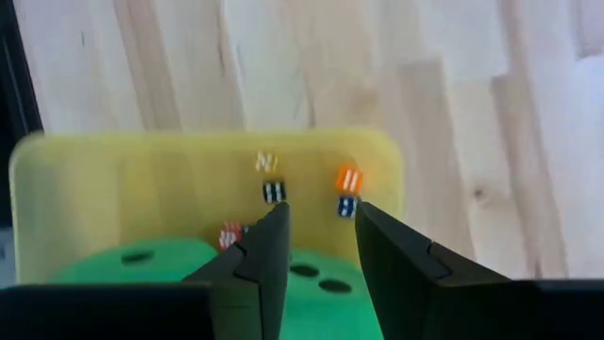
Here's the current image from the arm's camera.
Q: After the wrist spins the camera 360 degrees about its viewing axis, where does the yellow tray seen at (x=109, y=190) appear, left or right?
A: left
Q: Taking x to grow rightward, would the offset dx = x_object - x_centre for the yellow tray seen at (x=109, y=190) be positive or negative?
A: negative
